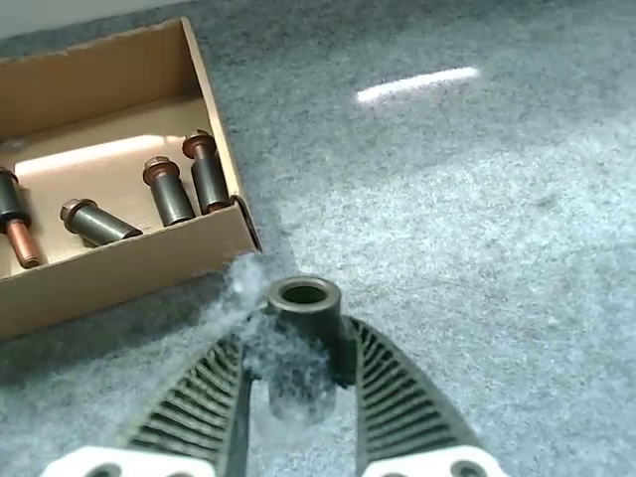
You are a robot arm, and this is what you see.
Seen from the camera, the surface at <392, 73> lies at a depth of 31.5 centimetres.
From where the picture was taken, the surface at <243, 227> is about 21.3 centimetres away.
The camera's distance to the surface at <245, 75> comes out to 32.3 centimetres.
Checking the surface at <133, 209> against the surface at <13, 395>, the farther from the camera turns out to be the surface at <133, 209>.
